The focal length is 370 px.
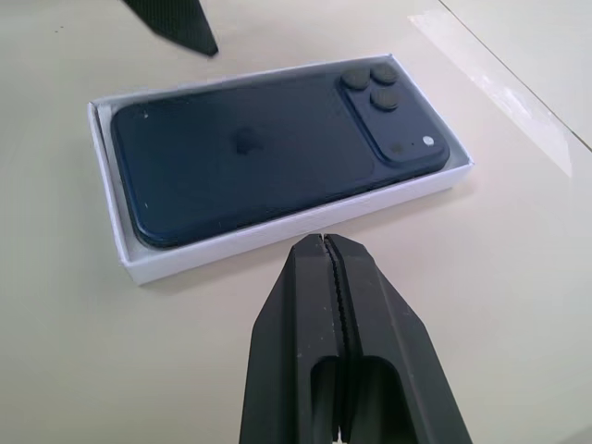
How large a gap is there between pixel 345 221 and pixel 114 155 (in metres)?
0.116

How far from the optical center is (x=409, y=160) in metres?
0.188

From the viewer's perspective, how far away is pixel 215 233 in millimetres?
156

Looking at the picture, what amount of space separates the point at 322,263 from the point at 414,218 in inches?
5.31

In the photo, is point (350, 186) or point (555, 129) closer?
point (350, 186)

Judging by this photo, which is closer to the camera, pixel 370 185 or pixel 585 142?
pixel 370 185

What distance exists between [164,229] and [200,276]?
27 mm

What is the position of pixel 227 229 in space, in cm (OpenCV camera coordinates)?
(-2.8, 0.4, 15.7)

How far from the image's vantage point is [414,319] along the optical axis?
0.068 m

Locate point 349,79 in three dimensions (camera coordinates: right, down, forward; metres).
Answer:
(0.033, -0.081, 0.207)

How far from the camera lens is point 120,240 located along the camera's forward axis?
15.0 centimetres

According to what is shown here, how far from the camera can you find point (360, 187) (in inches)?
7.00

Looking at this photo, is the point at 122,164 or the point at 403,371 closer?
the point at 403,371

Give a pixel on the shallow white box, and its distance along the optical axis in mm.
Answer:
[278,236], 170 mm

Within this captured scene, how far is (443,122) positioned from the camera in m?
0.209

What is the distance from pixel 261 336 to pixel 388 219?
14.1 centimetres

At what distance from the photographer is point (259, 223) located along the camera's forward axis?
0.532 ft

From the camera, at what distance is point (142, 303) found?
15.7 cm
